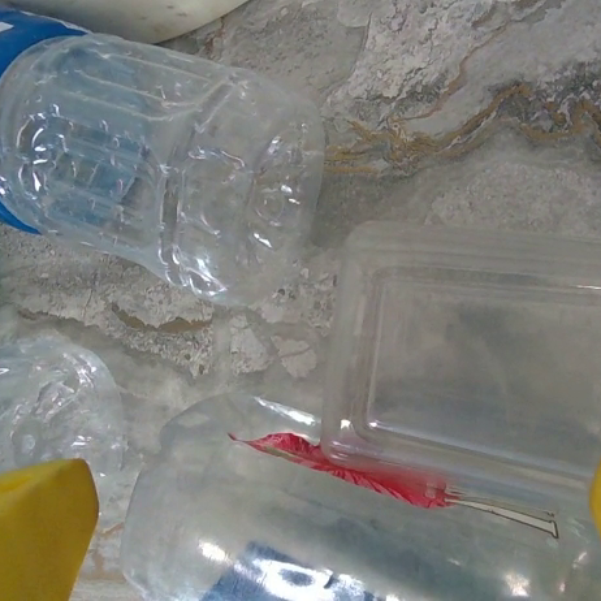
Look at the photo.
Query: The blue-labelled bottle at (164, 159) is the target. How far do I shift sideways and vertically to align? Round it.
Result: left 4 centimeters and up 5 centimeters
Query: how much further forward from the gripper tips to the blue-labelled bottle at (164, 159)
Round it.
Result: ~5 centimeters
